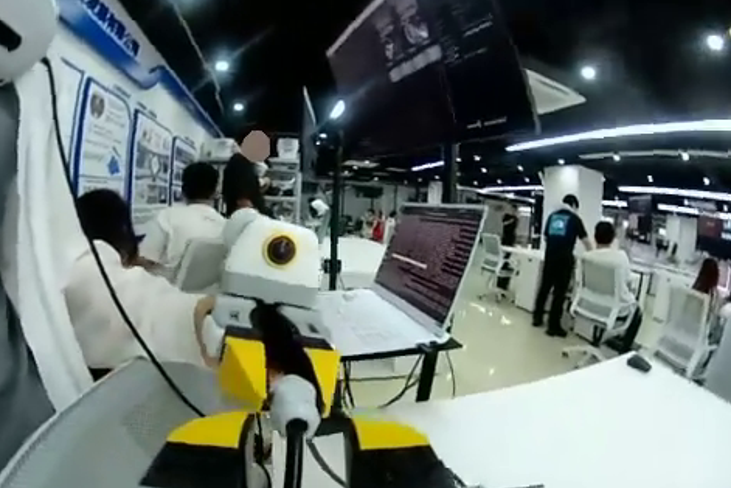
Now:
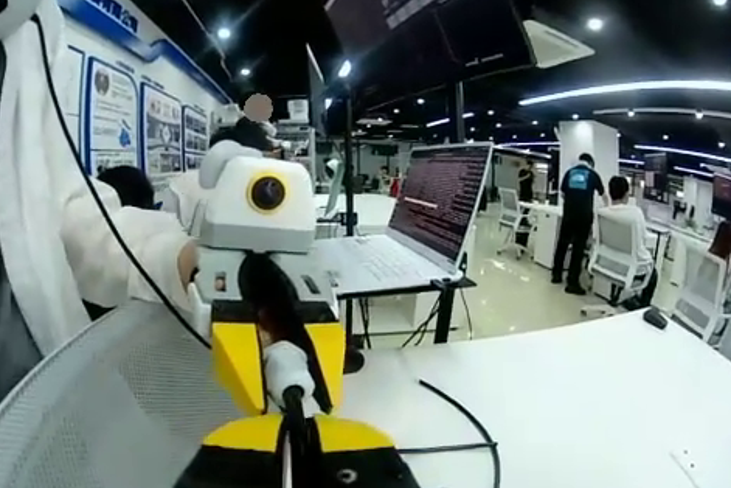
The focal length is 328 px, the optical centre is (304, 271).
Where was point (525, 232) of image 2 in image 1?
[506, 276]
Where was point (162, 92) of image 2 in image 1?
[155, 121]
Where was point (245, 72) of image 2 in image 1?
[239, 107]
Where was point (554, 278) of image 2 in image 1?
[535, 322]
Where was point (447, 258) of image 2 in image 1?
[435, 321]
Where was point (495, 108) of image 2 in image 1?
[482, 153]
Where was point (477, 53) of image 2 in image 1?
[480, 116]
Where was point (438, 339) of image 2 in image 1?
[420, 397]
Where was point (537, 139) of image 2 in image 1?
[521, 183]
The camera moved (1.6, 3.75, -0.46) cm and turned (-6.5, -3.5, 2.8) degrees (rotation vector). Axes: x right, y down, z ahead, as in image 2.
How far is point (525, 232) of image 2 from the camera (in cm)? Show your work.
Match in image 1: (506, 276)
Lens distortion: too large to triangulate
Depth by eye ~ 369.8 cm
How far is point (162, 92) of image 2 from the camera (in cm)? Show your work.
Match in image 1: (155, 121)
Lens distortion: too large to triangulate
Depth by eye ~ 239.0 cm
